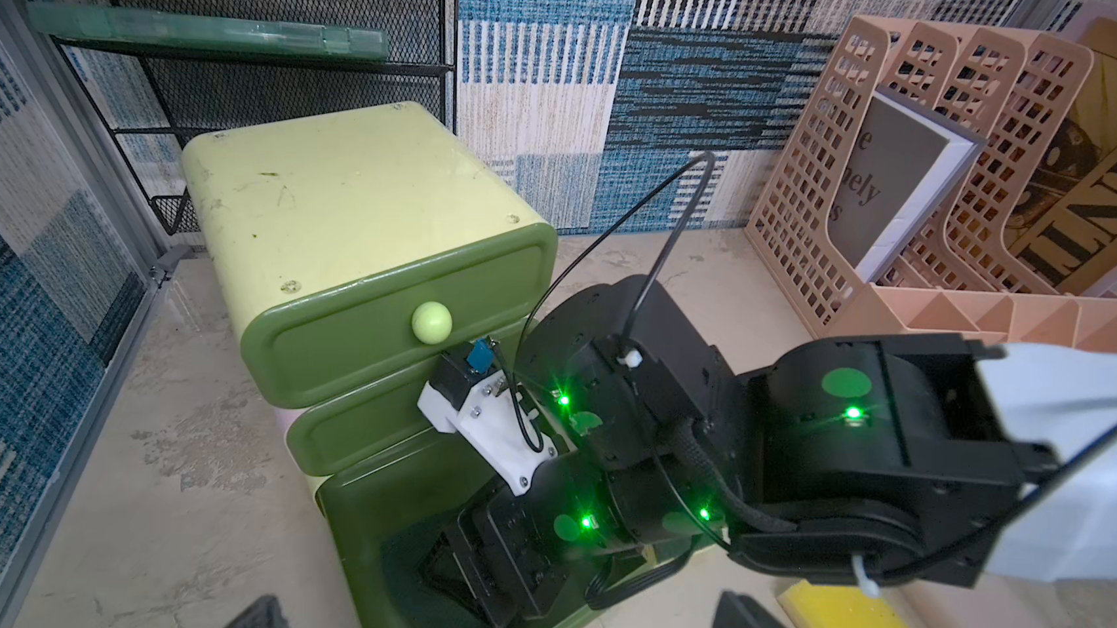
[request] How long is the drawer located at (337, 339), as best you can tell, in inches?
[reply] roughly 7.5 inches
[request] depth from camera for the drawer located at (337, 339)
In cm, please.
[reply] roughly 25.1 centimeters
